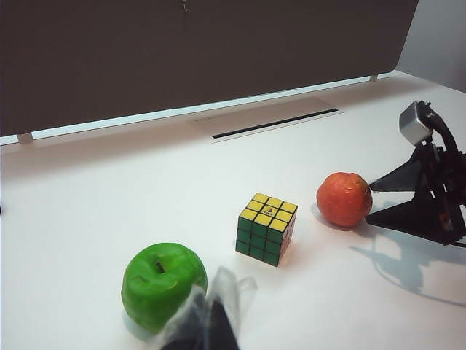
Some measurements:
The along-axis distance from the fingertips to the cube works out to twenty-five centimetres.
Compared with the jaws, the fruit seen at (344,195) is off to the right.
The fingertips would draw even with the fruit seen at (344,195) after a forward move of thirty-one centimetres.
